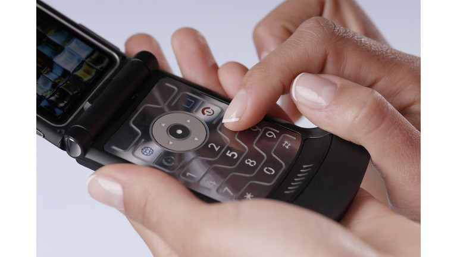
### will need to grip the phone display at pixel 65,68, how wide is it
roughly 1.3 inches

